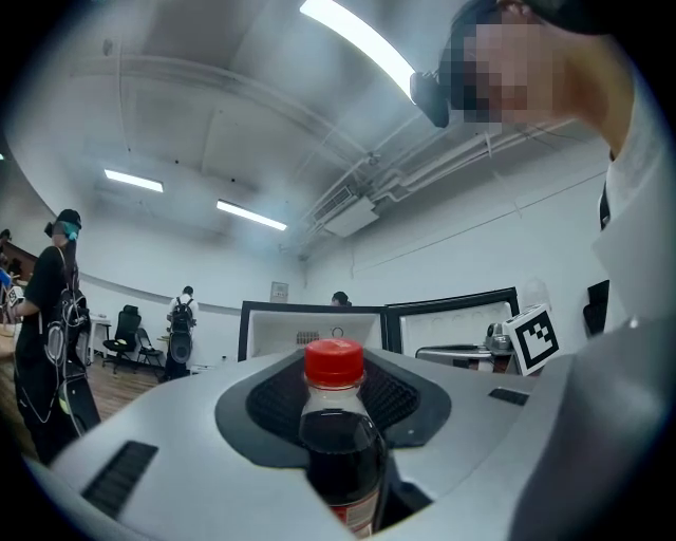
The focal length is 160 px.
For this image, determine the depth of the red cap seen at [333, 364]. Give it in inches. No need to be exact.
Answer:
That's 3 inches.
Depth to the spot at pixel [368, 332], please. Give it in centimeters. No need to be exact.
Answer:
51 centimeters from the camera.
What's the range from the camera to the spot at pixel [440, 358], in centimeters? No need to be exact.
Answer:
About 18 centimeters from the camera.
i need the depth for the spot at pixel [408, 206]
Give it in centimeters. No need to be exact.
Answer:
That's 239 centimeters.
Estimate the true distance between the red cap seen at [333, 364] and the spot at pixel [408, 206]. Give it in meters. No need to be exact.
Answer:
That's roughly 2.81 meters.
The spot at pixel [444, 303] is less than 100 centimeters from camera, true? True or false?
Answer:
True.
